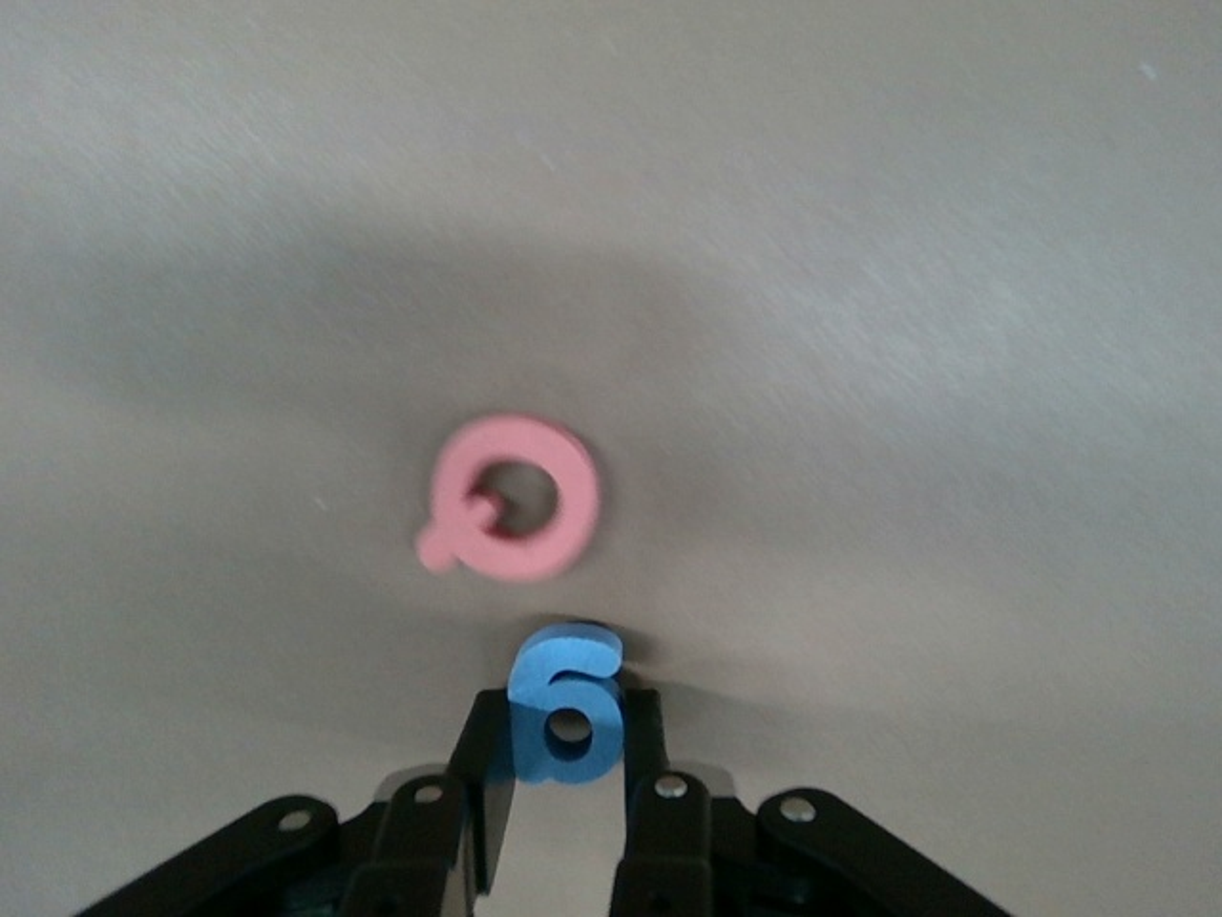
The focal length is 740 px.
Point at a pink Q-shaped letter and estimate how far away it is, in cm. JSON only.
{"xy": [461, 533], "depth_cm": 14.8}
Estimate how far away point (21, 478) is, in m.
0.155
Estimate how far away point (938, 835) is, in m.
0.168
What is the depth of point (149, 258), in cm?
14.6
